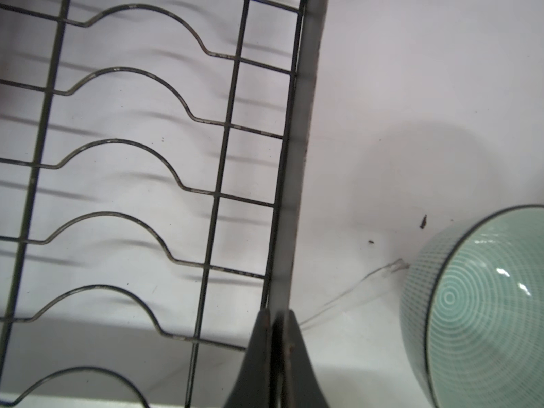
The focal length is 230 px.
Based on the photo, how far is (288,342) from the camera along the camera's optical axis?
0.076 metres

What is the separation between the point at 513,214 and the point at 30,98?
249 millimetres

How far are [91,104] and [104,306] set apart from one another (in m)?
0.108

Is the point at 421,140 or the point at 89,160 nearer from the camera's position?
the point at 89,160

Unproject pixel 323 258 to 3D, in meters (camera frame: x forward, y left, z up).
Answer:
(0.153, -0.034, -0.034)

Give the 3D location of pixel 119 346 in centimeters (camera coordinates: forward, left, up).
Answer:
(13.5, 8.8, -7.7)

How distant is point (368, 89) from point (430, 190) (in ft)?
0.263

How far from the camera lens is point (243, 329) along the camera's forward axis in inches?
5.71

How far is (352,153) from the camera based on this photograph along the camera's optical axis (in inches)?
6.13

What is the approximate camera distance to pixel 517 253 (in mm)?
126

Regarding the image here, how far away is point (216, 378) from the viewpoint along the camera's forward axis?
0.143m

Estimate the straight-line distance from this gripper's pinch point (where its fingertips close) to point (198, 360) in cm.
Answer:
7.5

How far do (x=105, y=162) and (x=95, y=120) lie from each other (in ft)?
0.074

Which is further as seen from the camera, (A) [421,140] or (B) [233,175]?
(A) [421,140]

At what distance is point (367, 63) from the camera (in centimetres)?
15.8

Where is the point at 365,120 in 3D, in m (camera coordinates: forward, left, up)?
(0.157, -0.065, 0.055)

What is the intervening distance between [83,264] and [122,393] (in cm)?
7.4

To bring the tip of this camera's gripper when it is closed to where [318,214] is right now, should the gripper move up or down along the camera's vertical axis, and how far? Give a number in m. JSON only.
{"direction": "up", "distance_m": 0.040}

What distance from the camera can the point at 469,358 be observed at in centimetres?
14.2

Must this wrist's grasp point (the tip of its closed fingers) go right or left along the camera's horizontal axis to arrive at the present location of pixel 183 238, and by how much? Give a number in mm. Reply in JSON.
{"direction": "left", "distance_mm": 52}

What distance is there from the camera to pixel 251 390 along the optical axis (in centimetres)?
6.2

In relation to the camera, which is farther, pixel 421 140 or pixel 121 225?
pixel 421 140

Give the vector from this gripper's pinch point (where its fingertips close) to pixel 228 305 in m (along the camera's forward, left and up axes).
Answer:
(0.047, 0.026, -0.011)

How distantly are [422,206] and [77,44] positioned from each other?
0.768 feet

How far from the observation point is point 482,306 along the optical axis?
146mm
